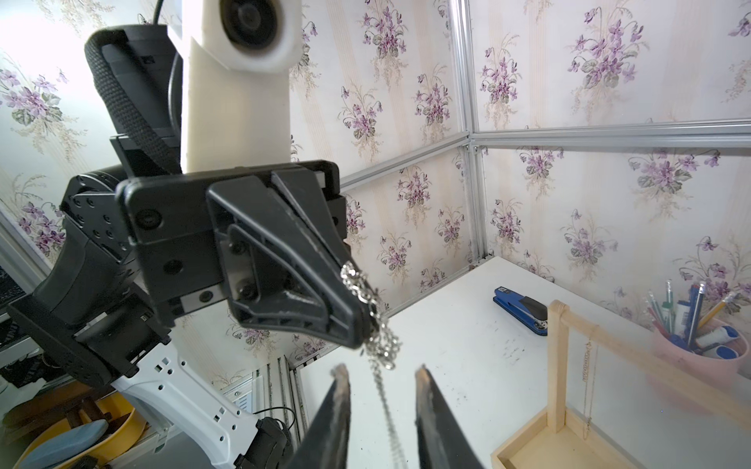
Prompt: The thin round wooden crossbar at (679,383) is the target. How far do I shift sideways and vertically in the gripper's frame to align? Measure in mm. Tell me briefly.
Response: Go 284 millimeters to the right and 143 millimeters down.

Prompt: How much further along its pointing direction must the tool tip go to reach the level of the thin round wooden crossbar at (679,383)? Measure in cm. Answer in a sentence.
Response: The axial distance from the jaws to the thin round wooden crossbar at (679,383) is 10.3 centimeters.

